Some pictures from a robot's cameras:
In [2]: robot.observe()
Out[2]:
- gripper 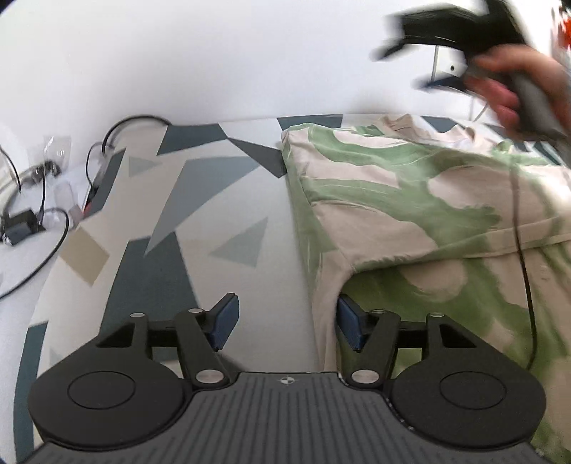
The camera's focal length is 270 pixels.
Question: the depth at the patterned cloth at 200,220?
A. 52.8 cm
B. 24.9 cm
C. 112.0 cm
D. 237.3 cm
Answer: B. 24.9 cm

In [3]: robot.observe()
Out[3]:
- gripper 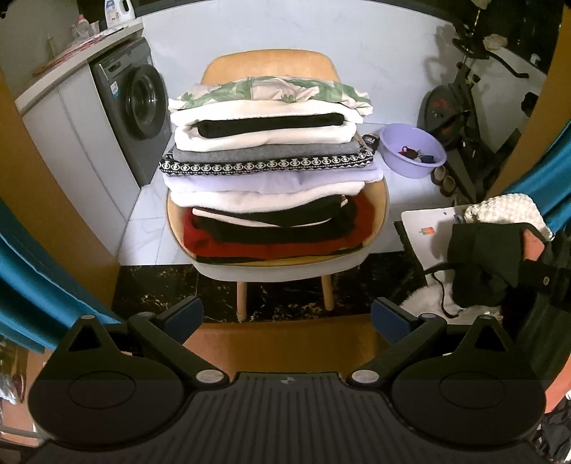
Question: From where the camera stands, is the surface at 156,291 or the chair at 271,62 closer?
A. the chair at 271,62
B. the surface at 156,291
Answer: A. the chair at 271,62

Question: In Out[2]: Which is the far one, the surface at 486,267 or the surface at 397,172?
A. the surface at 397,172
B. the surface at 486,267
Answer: A. the surface at 397,172

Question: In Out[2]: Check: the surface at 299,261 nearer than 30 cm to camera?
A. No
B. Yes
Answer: B. Yes

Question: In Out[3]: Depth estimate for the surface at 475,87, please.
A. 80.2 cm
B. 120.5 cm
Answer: B. 120.5 cm

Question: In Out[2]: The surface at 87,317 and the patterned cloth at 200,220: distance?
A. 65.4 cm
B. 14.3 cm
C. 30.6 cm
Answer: B. 14.3 cm

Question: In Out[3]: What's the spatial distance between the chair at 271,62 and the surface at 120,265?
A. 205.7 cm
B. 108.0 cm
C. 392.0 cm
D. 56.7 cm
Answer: B. 108.0 cm

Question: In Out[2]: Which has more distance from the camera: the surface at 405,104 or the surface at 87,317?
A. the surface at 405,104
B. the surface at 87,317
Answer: A. the surface at 405,104

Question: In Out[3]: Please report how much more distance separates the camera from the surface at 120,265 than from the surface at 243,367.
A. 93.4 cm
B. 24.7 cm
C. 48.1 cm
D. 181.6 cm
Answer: B. 24.7 cm

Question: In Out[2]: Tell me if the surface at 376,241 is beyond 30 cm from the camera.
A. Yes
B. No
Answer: B. No

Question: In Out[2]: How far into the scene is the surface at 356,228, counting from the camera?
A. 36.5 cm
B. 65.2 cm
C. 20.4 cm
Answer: C. 20.4 cm

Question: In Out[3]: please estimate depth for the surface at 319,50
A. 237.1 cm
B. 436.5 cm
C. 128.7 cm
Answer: C. 128.7 cm

